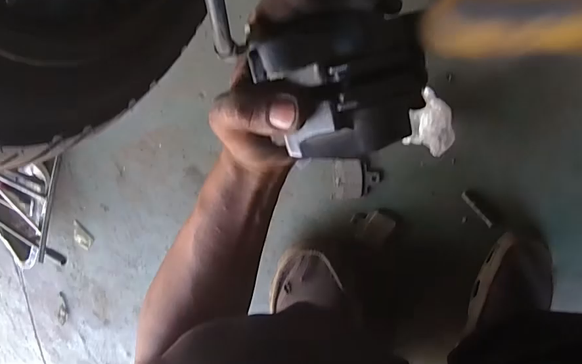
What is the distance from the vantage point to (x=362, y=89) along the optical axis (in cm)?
17.6

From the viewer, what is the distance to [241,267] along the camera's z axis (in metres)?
0.31

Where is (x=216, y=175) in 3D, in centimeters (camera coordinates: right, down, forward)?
(-5.0, -0.4, 27.2)

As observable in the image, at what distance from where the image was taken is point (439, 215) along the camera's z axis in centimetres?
44.3

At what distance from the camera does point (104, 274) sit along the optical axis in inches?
22.78

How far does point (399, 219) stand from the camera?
0.46 meters

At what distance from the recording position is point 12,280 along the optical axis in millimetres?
637

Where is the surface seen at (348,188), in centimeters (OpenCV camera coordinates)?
(6.4, 0.7, 45.4)

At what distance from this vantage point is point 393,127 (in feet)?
0.63

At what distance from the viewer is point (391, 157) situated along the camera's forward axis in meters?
0.44

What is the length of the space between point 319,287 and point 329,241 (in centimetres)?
5.6

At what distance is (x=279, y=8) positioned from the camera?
19.1 centimetres

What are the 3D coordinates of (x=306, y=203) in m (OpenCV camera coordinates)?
(0.018, 0.025, 0.477)
